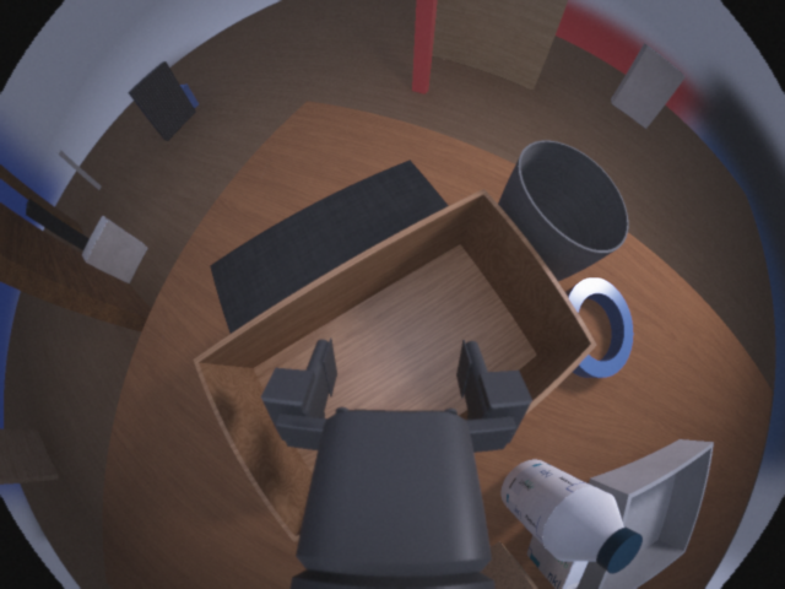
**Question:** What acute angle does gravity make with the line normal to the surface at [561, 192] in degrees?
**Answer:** 86 deg

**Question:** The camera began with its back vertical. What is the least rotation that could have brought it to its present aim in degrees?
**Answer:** 74 deg

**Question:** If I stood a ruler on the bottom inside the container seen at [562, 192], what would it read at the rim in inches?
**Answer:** 4.1 inches

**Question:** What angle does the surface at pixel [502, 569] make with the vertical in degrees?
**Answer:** 0 deg

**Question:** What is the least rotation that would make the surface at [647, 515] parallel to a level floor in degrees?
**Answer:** 0 deg

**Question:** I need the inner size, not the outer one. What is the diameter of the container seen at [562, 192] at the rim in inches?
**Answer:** 4.4 inches

